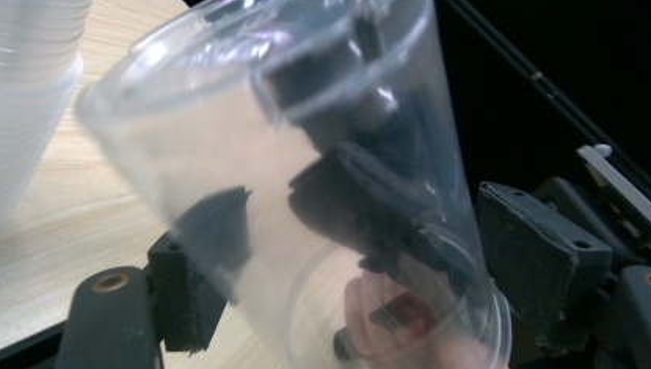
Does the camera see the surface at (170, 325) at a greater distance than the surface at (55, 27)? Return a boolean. False
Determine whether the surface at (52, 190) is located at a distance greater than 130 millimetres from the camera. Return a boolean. True
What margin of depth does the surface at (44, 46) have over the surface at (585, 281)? 42 millimetres.
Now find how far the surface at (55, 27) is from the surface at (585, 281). 163 millimetres.
